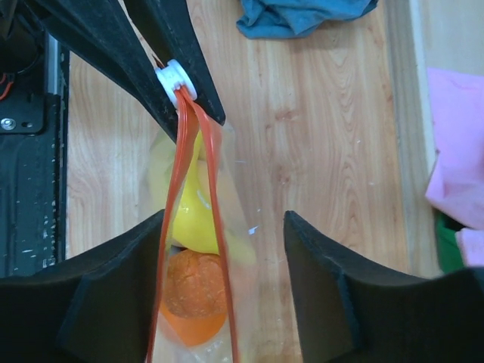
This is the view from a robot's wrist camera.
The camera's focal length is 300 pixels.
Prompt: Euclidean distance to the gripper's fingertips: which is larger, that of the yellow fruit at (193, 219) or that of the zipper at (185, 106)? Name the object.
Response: zipper

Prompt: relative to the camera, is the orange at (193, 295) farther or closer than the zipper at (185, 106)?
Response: farther

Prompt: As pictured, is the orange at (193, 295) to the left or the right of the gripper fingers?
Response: left

